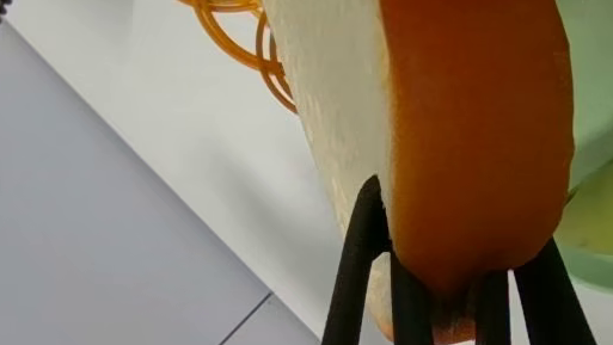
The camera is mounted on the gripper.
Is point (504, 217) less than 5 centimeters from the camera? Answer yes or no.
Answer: no
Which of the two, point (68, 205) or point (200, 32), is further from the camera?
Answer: point (68, 205)
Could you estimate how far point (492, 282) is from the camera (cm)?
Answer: 9.1 centimeters
